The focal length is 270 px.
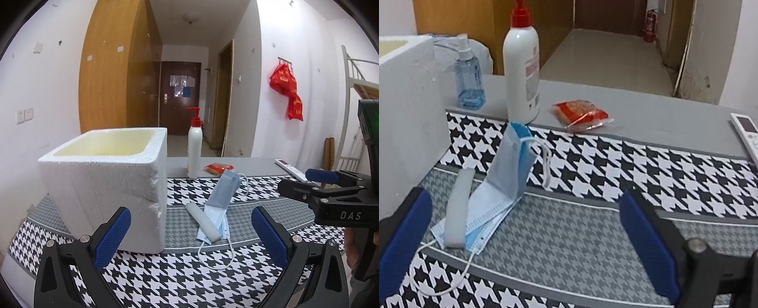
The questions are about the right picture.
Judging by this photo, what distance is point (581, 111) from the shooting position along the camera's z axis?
39.4cm

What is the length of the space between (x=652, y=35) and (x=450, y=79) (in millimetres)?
3403

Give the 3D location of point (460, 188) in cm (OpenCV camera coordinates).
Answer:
(-11.9, 4.1, 27.9)

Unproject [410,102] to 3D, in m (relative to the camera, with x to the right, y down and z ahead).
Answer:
(-0.169, -0.052, 0.246)

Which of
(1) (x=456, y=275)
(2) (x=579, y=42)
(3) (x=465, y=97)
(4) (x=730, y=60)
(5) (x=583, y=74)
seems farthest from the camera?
(2) (x=579, y=42)

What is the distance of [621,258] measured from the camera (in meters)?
0.246

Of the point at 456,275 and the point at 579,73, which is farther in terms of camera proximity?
the point at 579,73

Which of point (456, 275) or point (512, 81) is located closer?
point (456, 275)

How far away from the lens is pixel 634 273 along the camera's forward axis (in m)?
0.233

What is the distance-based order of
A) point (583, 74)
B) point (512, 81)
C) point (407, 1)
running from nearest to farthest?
point (512, 81)
point (407, 1)
point (583, 74)

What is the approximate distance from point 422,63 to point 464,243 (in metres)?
0.198

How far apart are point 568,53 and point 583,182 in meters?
2.671

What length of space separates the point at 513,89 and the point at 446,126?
107mm

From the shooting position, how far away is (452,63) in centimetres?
115.9

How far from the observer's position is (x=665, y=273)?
7.7 centimetres

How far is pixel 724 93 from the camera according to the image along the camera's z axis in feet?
3.867

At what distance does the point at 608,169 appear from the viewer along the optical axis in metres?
0.341

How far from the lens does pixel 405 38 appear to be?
0.835ft

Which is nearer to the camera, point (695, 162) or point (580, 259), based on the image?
point (580, 259)

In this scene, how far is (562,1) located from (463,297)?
10.250 feet

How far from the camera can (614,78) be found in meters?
2.340

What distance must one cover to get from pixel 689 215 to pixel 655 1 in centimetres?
372.0

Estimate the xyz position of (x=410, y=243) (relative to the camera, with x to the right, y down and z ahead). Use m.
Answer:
(-0.057, 0.035, 0.082)
